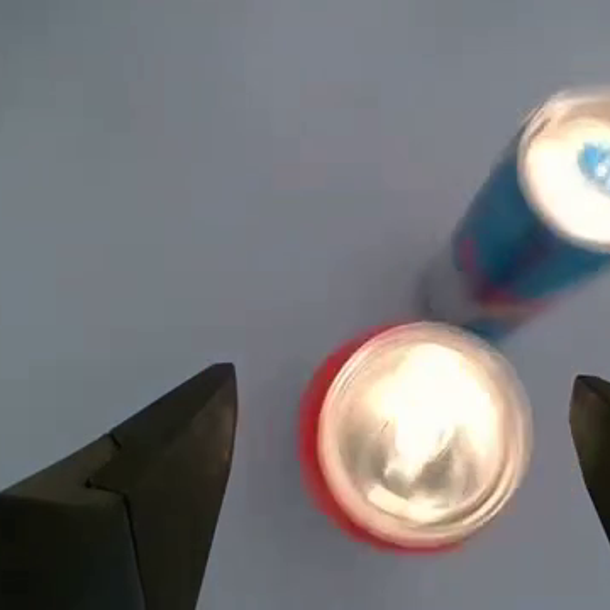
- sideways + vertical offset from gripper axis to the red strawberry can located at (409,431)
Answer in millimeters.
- 3 mm to the right, 25 mm down
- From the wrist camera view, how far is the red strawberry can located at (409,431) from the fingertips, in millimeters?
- 38 mm
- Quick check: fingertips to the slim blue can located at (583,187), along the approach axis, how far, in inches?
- 2.6 in
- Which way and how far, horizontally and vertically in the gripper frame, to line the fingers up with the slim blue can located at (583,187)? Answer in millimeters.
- 54 mm to the right, 33 mm up
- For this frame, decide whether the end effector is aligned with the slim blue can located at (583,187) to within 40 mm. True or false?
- false
